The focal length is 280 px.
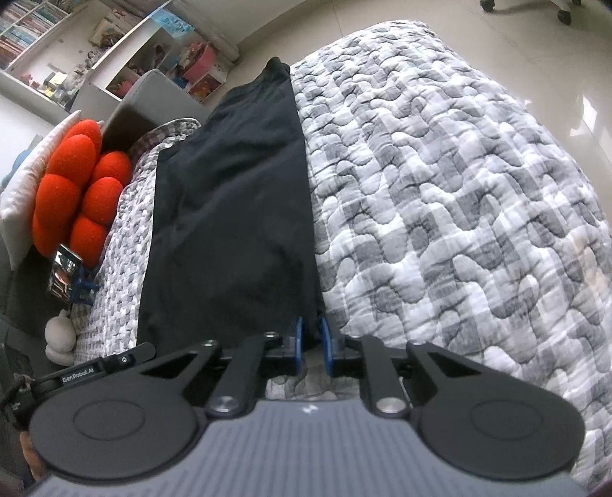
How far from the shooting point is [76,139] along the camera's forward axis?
458 mm

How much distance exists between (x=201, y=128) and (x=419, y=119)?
0.27 metres

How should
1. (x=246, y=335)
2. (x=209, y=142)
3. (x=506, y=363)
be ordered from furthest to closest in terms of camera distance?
(x=209, y=142), (x=246, y=335), (x=506, y=363)

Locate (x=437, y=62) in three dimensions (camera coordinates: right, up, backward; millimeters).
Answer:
(115, 170, -190)

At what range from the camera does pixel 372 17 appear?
3.233 feet

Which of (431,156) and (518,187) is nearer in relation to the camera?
(518,187)

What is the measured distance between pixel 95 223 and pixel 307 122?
567mm

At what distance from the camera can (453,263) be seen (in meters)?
0.13

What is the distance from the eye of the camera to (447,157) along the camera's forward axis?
0.15 metres

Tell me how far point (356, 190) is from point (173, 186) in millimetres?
246

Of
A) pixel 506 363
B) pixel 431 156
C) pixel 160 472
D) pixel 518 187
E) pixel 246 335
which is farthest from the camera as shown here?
pixel 246 335

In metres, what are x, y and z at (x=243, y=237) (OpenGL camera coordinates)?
(-0.050, 0.013, -0.219)

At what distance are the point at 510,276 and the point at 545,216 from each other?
4.0 cm

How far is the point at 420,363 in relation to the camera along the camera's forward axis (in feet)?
0.24

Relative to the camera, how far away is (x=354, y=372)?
9.0cm

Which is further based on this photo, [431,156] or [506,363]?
[431,156]

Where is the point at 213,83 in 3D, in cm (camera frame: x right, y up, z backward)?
(-63.6, 115.6, -160.3)

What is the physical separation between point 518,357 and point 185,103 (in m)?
0.86

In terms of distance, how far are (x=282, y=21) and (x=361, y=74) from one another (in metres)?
1.90

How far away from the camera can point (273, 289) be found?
187mm

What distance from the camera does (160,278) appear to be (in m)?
0.28

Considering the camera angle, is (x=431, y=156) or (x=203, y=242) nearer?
(x=431, y=156)

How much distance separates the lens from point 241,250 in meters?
0.21
